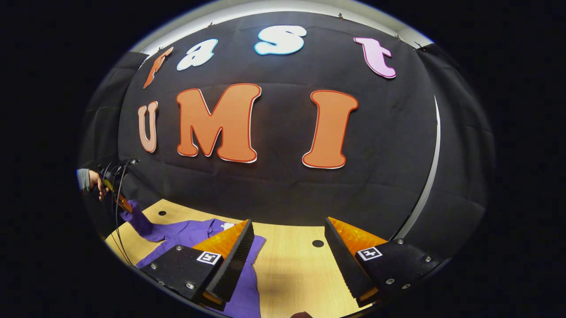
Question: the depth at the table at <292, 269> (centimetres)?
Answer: 37.2 centimetres

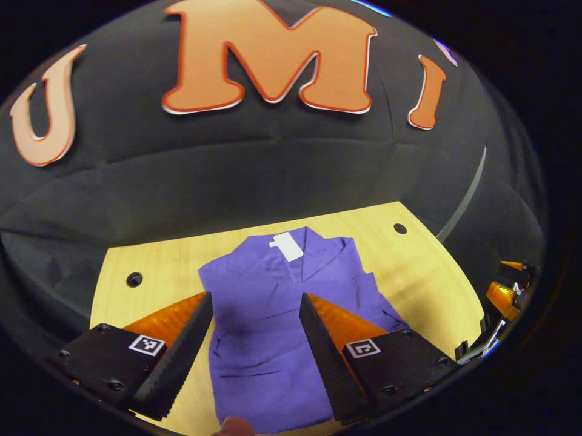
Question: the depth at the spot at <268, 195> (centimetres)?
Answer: 49.2 centimetres

